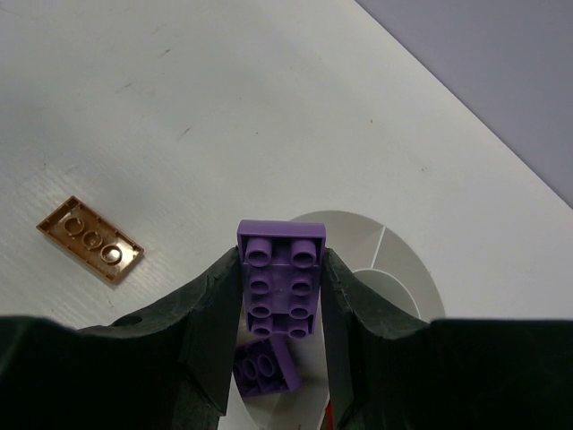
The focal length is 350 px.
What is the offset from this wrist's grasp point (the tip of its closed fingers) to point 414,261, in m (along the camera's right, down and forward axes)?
(0.089, 0.015, 0.095)

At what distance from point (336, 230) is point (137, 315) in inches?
7.05

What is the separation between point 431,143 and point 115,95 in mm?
344

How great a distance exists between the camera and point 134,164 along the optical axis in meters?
0.286

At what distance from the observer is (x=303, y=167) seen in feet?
1.133

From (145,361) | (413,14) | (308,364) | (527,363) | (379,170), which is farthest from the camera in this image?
(413,14)

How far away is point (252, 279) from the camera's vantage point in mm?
132

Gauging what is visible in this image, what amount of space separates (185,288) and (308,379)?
13.1cm

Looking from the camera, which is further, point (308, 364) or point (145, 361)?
point (308, 364)

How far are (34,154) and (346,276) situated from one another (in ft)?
0.876

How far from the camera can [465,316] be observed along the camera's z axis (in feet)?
1.170

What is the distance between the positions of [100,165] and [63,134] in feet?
0.122

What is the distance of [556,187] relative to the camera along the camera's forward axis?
19.00 inches

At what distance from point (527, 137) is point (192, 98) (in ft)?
1.393

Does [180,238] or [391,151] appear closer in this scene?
[180,238]

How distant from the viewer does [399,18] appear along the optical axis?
1.475 feet

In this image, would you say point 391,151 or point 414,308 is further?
point 391,151

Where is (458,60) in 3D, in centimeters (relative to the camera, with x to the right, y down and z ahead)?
(21.0, -19.4, 44.4)

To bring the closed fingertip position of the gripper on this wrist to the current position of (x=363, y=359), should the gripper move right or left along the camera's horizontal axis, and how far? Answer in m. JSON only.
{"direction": "right", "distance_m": 0.016}

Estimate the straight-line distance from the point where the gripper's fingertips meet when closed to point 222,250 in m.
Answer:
0.149

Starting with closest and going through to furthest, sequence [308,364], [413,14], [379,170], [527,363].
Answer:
1. [527,363]
2. [308,364]
3. [379,170]
4. [413,14]

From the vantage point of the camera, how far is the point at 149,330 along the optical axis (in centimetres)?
6.7

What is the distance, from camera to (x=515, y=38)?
39.3cm

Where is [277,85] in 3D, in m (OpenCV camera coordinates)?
(-0.017, -0.134, 0.369)

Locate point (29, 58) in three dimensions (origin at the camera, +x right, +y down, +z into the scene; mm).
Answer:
(-215, -126, 284)

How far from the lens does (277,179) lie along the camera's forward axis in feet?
1.083

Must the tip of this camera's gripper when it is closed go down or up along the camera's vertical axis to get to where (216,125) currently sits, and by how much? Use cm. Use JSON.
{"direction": "up", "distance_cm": 9.9}
